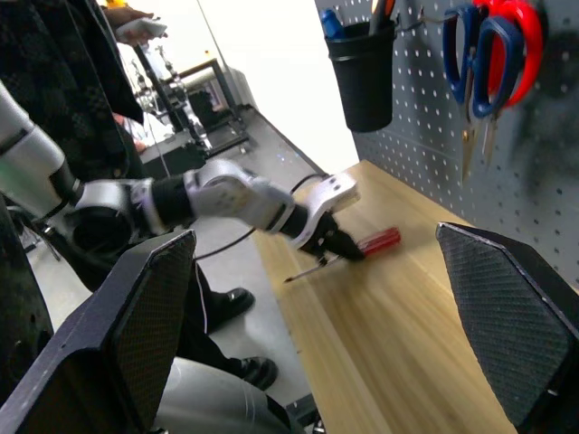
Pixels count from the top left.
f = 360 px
Question: Which one is more in the foreground, point [489, 118] or point [172, 306]? Reply in plain English.
Answer: Of point [489, 118] and point [172, 306], the lower depth value goes to point [172, 306].

Question: Could you check if point [362, 352] is closer to the camera than 60 centimeters?
Answer: yep

Question: Check: point [374, 97] nearer than 20 centimeters to camera?
Answer: nope

Question: Depth check: which is nearer the camera, point [67, 330] or point [232, 413]? Reply in plain English.
Answer: Out of point [67, 330] and point [232, 413], closest to the camera is point [67, 330].

Question: What's the depth to point [348, 123] (cm)? Reply in plain English.
Answer: The range from the camera to point [348, 123] is 48.0 centimeters.

Question: How far is point [67, 330] to point [489, 118] (cm)? Reply in plain English.
Answer: A straight line from point [67, 330] to point [489, 118] would be 39.3 centimeters long.

